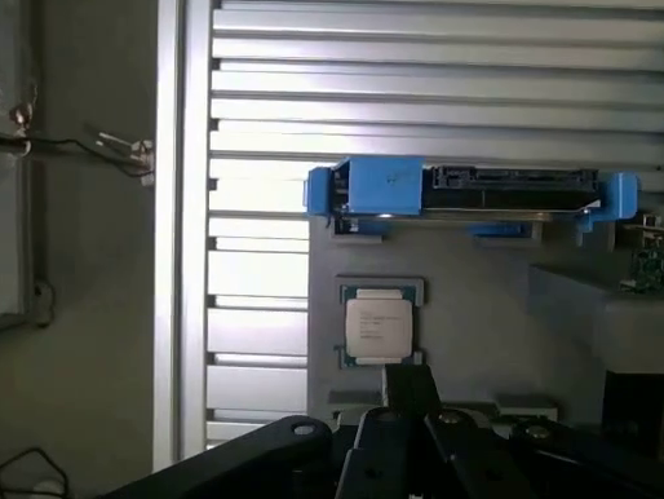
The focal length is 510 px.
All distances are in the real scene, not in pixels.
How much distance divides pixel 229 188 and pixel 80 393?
3.643 ft

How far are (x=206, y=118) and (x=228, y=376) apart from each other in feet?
0.58

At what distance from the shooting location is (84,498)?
1.27m

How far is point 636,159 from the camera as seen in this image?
0.32 m

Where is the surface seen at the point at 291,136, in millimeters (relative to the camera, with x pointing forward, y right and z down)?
(341, -27, -76)

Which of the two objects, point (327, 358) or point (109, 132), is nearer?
point (327, 358)

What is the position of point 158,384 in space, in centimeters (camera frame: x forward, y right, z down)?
(35.7, -11.8, 9.2)

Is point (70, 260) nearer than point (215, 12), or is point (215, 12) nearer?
point (215, 12)

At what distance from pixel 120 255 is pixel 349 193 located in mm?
1141

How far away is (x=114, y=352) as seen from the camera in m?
1.23

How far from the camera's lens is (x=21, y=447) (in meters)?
1.28

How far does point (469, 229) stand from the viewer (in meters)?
0.33

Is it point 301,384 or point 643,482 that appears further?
point 301,384

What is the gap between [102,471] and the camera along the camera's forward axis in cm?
126.0

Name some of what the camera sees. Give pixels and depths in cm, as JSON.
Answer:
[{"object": "cpu", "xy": [377, 327], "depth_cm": 32.3}, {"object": "blue-framed drive", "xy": [468, 189], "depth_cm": 18.2}, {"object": "grey holder", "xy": [482, 310], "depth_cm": 33.0}]

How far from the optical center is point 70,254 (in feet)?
4.00

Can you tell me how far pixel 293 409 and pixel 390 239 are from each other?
0.439 feet

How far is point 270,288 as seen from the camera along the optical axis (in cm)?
34.8
